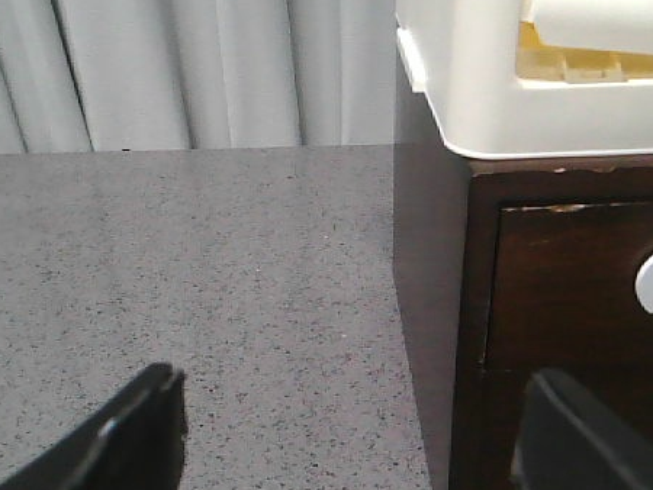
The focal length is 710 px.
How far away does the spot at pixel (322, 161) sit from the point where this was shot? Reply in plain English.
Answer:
That's 76.7 centimetres.
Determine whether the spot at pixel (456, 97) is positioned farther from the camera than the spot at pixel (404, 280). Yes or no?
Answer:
no
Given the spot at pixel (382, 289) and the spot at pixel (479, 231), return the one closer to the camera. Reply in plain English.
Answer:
The spot at pixel (479, 231) sits closer.
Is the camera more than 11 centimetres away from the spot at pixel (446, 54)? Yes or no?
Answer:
yes
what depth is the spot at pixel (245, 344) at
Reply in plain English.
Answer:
I'd say 51.3 centimetres.
